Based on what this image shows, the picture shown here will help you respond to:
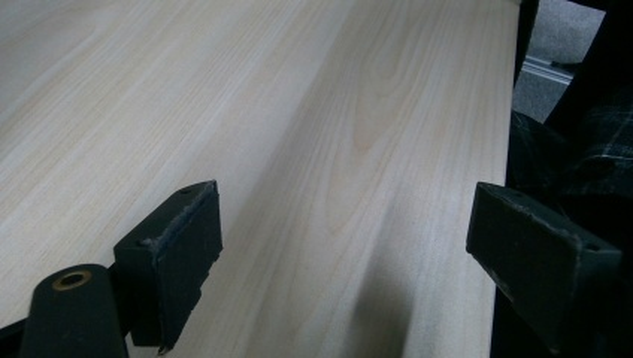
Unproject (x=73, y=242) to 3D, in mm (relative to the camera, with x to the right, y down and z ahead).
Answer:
(-91, 24, 121)

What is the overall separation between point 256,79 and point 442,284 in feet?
0.428

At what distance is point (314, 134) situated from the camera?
15.5 centimetres

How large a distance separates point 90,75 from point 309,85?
0.111 meters

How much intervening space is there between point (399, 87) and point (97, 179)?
15.2 cm

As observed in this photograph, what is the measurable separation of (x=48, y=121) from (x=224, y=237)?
10.1cm

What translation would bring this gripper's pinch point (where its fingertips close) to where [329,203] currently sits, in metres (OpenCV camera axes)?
(-0.005, 0.004, 0.026)

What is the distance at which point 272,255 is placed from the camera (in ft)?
0.410

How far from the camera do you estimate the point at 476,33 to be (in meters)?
0.206

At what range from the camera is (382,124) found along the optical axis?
6.38 inches

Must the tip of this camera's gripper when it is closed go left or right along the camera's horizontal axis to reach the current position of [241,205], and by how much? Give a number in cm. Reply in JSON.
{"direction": "left", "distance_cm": 4.1}

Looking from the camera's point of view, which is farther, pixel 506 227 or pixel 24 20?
pixel 24 20

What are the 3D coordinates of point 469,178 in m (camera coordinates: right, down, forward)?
(0.073, 0.000, 0.151)

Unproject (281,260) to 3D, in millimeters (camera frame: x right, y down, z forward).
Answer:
(-13, 32, 125)

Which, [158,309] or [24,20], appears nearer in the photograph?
[158,309]

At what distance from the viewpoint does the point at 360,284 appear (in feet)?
0.403

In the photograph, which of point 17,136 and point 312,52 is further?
point 312,52

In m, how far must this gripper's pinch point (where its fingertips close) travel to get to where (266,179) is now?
0.043

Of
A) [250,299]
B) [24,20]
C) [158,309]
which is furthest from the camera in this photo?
[24,20]

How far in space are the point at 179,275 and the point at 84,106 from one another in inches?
4.97

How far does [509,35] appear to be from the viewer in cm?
20.8

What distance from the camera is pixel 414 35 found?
199 millimetres

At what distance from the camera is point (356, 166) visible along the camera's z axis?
14.8cm

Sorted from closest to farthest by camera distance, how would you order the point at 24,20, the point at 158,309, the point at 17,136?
the point at 158,309
the point at 17,136
the point at 24,20

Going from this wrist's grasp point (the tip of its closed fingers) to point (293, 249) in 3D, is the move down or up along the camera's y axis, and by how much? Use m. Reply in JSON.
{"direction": "down", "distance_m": 0.021}

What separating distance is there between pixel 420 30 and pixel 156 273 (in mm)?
203

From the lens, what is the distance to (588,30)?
1.236 m
